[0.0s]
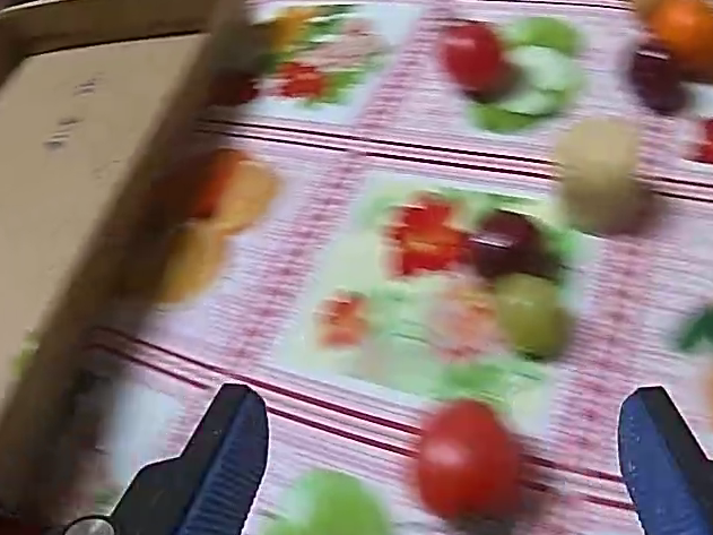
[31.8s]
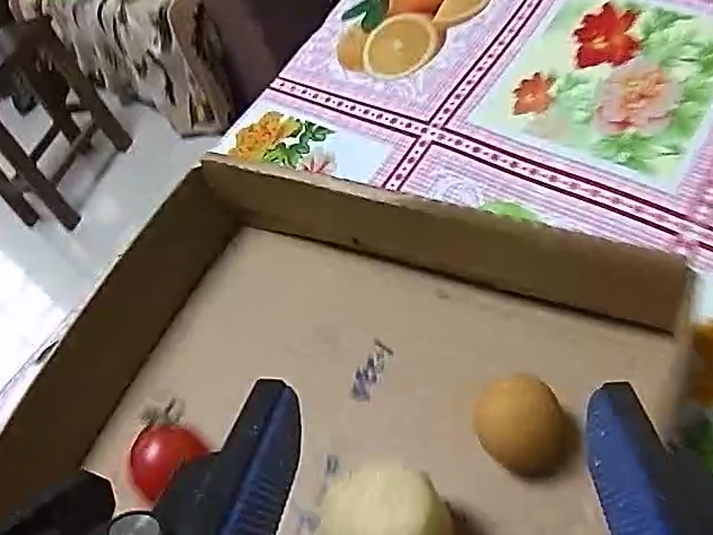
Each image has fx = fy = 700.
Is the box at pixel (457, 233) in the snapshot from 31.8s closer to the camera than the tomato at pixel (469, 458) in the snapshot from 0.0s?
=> Nope.
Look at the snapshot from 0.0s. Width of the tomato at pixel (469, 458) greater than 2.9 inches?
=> Nope.
